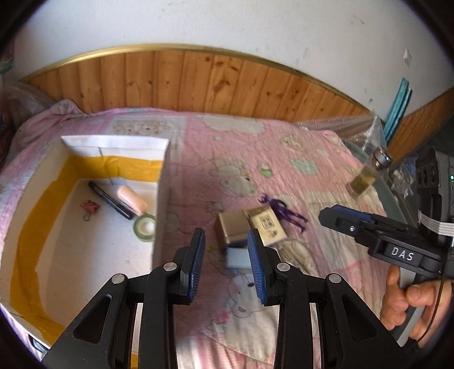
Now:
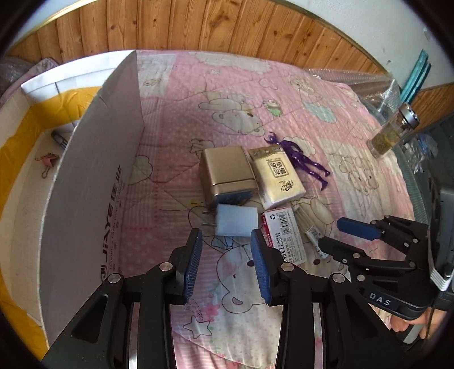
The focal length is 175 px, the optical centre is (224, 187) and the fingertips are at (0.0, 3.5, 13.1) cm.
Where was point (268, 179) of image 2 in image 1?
[260, 230]
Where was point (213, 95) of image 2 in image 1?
[219, 162]
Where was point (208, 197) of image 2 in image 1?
[221, 243]
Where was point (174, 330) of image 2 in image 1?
[200, 330]
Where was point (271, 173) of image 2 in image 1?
[262, 226]
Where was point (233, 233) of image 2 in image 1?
[238, 266]
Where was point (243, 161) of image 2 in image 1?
[243, 220]
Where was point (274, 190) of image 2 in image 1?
[264, 237]
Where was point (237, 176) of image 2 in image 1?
[240, 230]
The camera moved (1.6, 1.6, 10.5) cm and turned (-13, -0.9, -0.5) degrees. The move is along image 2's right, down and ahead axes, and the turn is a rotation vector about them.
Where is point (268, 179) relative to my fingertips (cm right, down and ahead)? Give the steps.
Match in image 1: (260, 230)
Lens distortion: too large to triangulate
Depth by eye ≈ 19.8 cm
Right of the camera = (x - centre x) · depth / focal length = (268 - 224) · 19.8 / 175 = 5.0 cm
Down from the camera = (y - centre y) · depth / focal length = (179 - 187) · 19.8 / 175 = -0.9 cm
Offset = (right, down, depth) - fingertips = (5.0, -0.9, 19.8) - (0.0, 3.5, 13.1) = (5.0, -4.4, 6.7) cm
Is that point where the fingertips would close? no
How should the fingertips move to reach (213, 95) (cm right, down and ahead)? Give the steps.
Match in image 1: (219, 162)
Lens distortion: too large to triangulate
Depth by eye ≈ 29.1 cm
Right of the camera ≈ -2.1 cm
Down from the camera ≈ -17.0 cm
Offset = (right, down, depth) - fingertips = (-2.1, -17.0, 29.1) - (0.0, 3.5, 13.1) = (-2.1, -20.5, 16.0) cm
Is that point where the fingertips would close? no
